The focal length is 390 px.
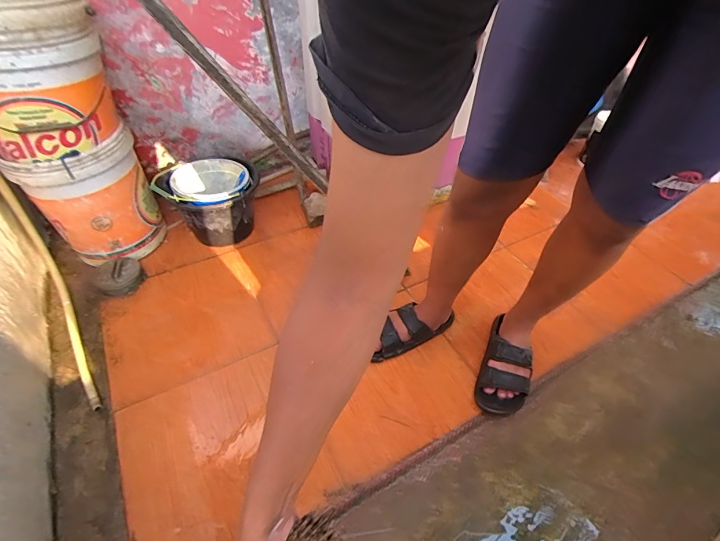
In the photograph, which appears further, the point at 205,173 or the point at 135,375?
the point at 205,173

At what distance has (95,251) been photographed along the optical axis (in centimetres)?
109.6

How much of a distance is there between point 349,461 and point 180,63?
1.218 meters

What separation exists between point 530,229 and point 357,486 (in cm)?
98.3

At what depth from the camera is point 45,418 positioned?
2.689 feet

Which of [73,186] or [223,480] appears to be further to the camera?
[73,186]

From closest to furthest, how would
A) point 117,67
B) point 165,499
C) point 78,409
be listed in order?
point 165,499 → point 78,409 → point 117,67

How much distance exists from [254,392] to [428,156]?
79.5 centimetres

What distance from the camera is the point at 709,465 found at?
2.804ft

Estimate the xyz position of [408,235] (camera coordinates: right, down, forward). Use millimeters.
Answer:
(40, -28, 318)

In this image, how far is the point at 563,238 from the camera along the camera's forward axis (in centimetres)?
73.8

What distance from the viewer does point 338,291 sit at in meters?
0.347

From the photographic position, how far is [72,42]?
823mm

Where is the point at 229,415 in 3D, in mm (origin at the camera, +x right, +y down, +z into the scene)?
(-294, 327, 875)

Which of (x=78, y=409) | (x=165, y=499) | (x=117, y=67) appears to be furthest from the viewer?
(x=117, y=67)

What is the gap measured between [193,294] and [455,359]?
29.65 inches

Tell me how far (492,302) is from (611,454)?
45.9cm

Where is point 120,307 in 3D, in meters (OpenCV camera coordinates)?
(-0.653, 0.102, 1.055)

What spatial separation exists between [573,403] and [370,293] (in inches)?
32.76

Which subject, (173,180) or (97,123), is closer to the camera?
(97,123)

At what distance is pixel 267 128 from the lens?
74.7 cm

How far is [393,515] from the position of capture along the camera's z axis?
76.0 centimetres

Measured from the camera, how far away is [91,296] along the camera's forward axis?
3.520 feet
